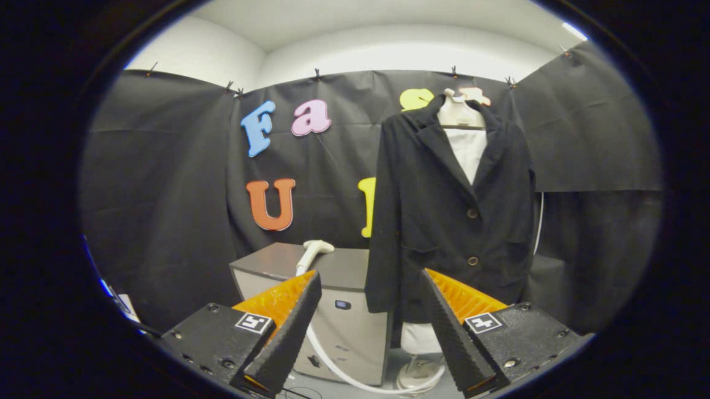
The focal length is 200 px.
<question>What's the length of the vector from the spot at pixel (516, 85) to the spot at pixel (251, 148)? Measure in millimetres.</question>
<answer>The spot at pixel (251, 148) lies at a distance from the spot at pixel (516, 85) of about 1611 mm.</answer>
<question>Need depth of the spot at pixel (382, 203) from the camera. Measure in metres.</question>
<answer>Looking through the camera, the spot at pixel (382, 203) is about 0.449 m away.</answer>
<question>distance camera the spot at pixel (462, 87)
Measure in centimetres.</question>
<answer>The distance from the camera to the spot at pixel (462, 87) is 81.8 cm.</answer>
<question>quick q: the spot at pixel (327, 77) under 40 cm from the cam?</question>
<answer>No</answer>
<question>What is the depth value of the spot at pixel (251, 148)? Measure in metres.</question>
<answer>The z-distance from the camera to the spot at pixel (251, 148) is 1.011 m.</answer>
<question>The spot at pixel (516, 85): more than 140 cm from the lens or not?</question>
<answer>No</answer>
